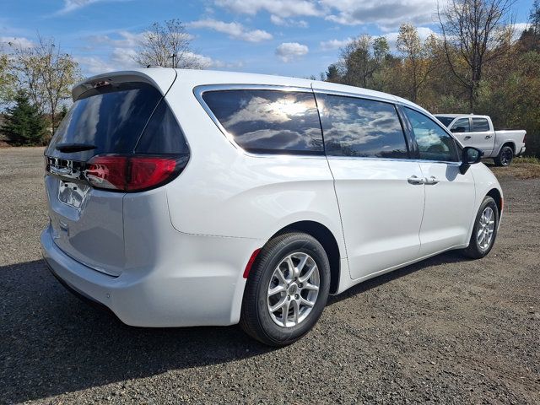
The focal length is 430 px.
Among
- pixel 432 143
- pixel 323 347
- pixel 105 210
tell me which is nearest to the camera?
pixel 105 210

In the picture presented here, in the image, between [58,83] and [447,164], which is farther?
[58,83]

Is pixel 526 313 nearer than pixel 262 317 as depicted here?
No

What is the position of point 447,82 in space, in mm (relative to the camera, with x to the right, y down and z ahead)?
(12855, -8702, 31000)

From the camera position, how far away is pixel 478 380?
259 centimetres

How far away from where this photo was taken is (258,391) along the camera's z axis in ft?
8.05

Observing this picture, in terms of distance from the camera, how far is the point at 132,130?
248 cm

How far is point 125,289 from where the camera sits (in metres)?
2.38

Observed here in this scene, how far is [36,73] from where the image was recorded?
32094mm

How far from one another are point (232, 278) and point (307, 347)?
0.83 metres

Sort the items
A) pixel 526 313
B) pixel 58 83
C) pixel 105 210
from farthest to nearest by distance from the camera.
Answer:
1. pixel 58 83
2. pixel 526 313
3. pixel 105 210

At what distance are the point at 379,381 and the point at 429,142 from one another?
2527mm

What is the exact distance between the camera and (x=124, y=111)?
8.55ft

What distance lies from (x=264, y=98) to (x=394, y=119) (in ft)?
4.97

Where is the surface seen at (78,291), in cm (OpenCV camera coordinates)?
(-121, 56, 270)

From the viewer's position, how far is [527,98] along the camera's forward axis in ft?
64.7

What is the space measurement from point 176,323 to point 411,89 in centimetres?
4178

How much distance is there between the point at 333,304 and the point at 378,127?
157 cm

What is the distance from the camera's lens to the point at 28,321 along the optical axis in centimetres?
323

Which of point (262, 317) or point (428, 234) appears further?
point (428, 234)

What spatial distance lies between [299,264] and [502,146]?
617 inches

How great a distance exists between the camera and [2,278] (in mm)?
4137

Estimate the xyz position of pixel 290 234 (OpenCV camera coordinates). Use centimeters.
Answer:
(14, 21, 284)
